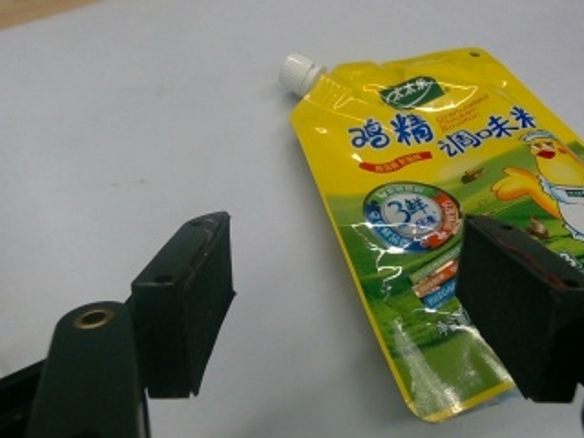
Is the spot at pixel (101, 75) located more distant from the camera compared to the spot at pixel (187, 358)? Answer: yes
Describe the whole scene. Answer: A shiny yellow and green seasoning pouch with Chinese writing and a cartoon chicken lies on a pale, plain surface. Two dark gripper jaws reach in from the lower left and lower right, with the right one overlapping the pouch in view.
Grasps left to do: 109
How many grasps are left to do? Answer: There are 109 grasps left to do.
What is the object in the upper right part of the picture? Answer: It is a yellow and green pouch of chicken bouillon seasoning with a spout.
If I'm looking through this camera, how far away is the cap at (300, 72) (cm)? Answer: 23.1 centimeters
Tell me the distance from the camera to the spot at pixel (307, 181). Use cm. Answer: 20.3 centimeters
In three-dimensional space, how far apart are the spot at pixel (101, 75) and the cap at (300, 72) (cm)? Answer: 12.5 centimeters
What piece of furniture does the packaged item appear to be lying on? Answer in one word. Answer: Table
